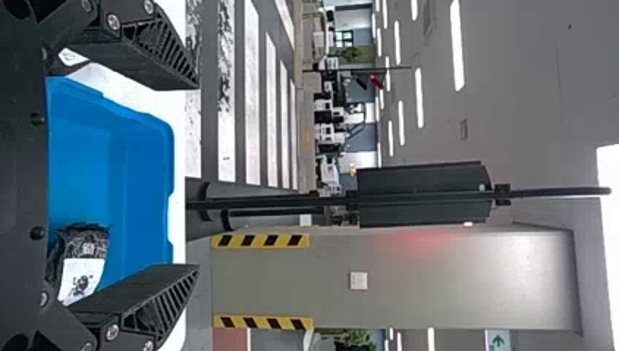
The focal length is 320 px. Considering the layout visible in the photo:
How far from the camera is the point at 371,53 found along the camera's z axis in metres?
8.587

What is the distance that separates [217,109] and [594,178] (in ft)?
9.295

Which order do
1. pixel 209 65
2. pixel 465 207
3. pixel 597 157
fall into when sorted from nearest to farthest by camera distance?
pixel 465 207, pixel 597 157, pixel 209 65

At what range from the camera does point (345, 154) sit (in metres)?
10.288

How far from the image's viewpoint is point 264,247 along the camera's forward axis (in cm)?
251.4

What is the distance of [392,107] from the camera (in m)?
8.623

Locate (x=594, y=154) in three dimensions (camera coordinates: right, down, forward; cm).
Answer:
(184.4, -13.4, 201.2)

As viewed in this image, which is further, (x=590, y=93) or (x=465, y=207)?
(x=590, y=93)

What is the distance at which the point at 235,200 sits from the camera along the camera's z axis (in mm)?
1786

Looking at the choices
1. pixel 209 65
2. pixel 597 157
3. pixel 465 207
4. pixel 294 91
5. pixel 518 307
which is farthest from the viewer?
pixel 294 91

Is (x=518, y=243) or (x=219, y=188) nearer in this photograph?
(x=518, y=243)

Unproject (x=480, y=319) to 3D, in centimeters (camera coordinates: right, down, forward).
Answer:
(123.7, 104.2, 227.1)

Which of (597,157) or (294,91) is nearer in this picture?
(597,157)

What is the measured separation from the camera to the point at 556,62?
236.3 centimetres

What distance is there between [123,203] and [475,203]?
1664 millimetres

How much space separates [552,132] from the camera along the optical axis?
242.6 cm

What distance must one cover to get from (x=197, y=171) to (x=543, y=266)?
2618 mm

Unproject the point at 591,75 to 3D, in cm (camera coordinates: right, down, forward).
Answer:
(183.0, -64.8, 201.9)

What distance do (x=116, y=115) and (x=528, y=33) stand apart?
3.352 m

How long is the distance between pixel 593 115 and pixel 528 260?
1.064m

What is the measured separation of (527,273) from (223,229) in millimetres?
2433

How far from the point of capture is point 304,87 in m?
7.328

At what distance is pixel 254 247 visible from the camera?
252.5 cm
